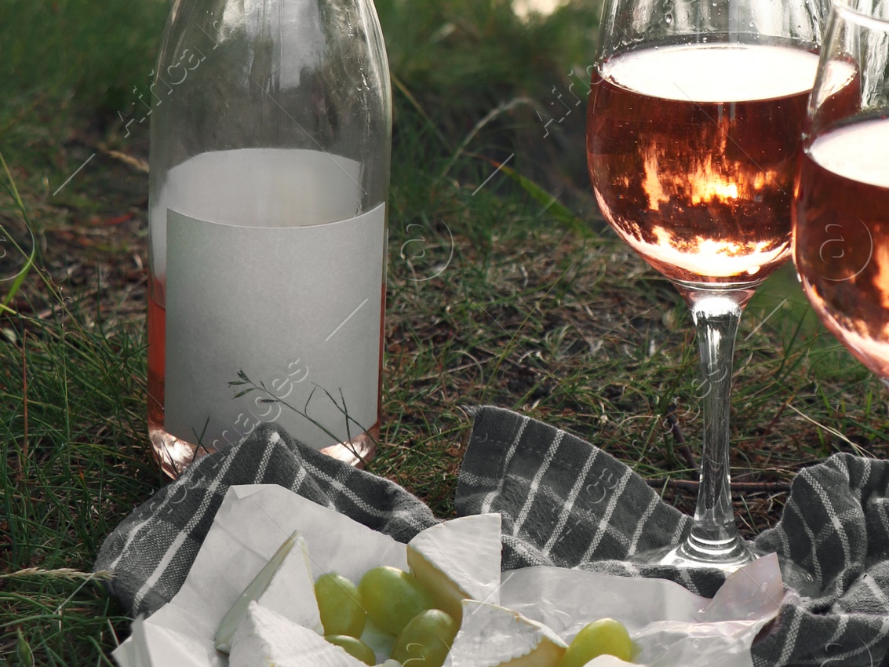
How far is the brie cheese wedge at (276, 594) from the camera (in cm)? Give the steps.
Edges: (214, 639), (320, 617)
True size ≈ 3.0 cm
Size in the image = √((320 - 214)² + (639 - 617)²) = 108 px
Focal length ≈ 4700 px
Depth = focal length × true size / size in the image = 4700 × 3.0 / 108 = 130.6 cm
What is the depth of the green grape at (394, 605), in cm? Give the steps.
Edges: (366, 571), (410, 620)
True size ≈ 1.8 cm
Size in the image = √((410 - 366)² + (620 - 571)²) = 66 px
Depth = focal length × true size / size in the image = 4700 × 1.8 / 66 = 128.2 cm
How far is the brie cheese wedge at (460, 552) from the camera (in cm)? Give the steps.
Edges: (409, 553), (501, 553)
True size ≈ 2.6 cm
Size in the image = 501 - 409 = 92 px
Depth = focal length × true size / size in the image = 4700 × 2.6 / 92 = 132.8 cm
